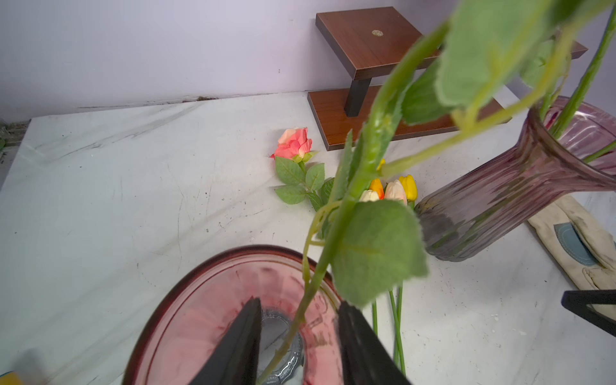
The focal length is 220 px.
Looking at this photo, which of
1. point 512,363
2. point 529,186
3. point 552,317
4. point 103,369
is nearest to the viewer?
point 529,186

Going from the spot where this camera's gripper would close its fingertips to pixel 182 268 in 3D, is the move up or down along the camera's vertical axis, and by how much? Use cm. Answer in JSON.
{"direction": "down", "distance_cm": 5.3}

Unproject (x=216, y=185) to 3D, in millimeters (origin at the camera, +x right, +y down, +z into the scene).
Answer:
(-149, -7, 372)

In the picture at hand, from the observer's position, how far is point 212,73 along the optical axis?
43.1cm

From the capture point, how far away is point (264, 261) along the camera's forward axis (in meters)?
0.111

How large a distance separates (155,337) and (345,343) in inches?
3.19

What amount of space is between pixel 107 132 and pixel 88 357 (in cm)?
34.3

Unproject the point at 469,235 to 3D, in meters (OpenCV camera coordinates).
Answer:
(0.213, 0.055, 0.276)

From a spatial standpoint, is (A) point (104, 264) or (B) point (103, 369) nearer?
(B) point (103, 369)

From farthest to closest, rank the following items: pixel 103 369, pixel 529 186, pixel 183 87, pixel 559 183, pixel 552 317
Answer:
pixel 183 87 → pixel 552 317 → pixel 103 369 → pixel 529 186 → pixel 559 183

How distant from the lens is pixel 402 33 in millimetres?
349

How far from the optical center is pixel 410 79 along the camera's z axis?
7.8 centimetres

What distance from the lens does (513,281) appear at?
0.339 meters

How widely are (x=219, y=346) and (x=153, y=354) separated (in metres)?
0.048

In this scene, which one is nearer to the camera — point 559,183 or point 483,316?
point 559,183

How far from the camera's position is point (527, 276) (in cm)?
34.5

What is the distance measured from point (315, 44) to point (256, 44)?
11.5 centimetres

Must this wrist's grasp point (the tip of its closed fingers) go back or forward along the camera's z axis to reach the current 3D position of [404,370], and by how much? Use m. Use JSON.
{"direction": "forward", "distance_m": 0.170}

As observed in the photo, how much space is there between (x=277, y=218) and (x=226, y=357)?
0.953ft

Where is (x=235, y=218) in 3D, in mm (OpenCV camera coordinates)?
(-108, 43, 346)

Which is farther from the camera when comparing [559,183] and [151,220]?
[151,220]

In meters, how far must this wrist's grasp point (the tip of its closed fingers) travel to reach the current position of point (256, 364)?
0.028

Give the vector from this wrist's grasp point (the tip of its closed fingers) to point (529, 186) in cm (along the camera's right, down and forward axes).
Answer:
(22.2, -5.4, 11.6)

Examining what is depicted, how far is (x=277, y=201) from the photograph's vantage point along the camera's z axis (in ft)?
1.211

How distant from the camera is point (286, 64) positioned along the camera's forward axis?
446 mm

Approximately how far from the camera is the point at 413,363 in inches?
10.81

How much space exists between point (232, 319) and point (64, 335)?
0.307 metres
